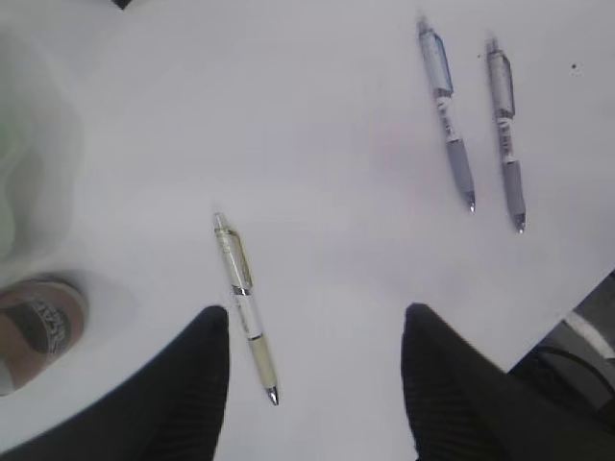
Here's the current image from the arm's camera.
range to the white pen at (501, 76): 35.2 centimetres
lateral correction for the white pen at (501, 76): right
vertical error from the tool axis to the white pen at (501, 76), wrist view: up 4.2 centimetres
